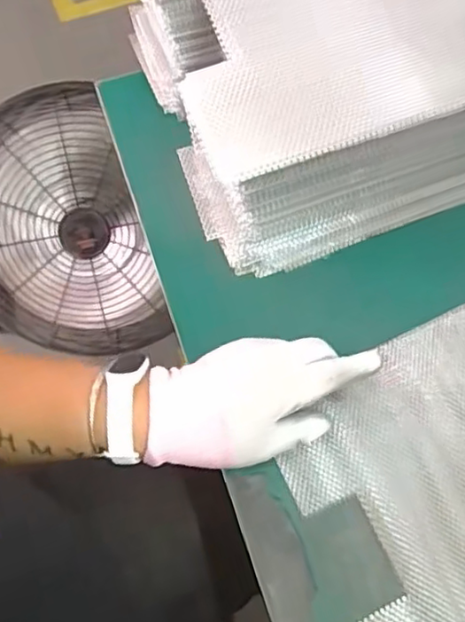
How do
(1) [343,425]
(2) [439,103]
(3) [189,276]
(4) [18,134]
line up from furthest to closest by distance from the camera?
(3) [189,276], (4) [18,134], (1) [343,425], (2) [439,103]

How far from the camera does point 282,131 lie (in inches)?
15.81

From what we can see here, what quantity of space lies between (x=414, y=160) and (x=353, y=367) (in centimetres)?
16.0

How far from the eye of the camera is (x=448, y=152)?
45.6 cm

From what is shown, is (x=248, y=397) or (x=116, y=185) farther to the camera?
(x=116, y=185)

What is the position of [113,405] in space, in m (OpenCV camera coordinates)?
(-0.076, 0.060, 0.412)

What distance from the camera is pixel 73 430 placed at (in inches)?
16.36

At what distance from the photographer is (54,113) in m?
0.998

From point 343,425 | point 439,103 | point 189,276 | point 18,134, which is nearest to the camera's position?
point 439,103

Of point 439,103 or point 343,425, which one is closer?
point 439,103

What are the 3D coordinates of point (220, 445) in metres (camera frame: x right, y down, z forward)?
(-0.007, 0.088, 0.412)

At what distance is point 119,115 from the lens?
3.275ft

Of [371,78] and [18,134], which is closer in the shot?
[371,78]

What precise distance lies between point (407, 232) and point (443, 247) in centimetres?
6.1

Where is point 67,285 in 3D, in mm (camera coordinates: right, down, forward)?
(-272, -44, 1060)

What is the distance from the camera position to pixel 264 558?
437mm

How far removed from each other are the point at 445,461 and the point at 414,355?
8.1cm

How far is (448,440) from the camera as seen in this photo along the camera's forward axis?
1.497 ft

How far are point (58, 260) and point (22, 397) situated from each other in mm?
655

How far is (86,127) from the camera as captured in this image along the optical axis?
3.256ft

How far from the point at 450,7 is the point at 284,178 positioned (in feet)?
0.587

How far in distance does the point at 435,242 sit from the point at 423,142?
0.592 meters

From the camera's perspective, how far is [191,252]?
110.5 cm
